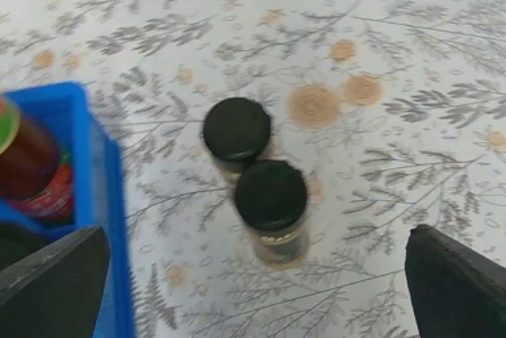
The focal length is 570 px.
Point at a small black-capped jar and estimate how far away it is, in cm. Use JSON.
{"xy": [272, 193], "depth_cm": 30.5}
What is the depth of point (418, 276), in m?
0.138
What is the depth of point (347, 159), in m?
0.421
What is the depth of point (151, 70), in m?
0.468
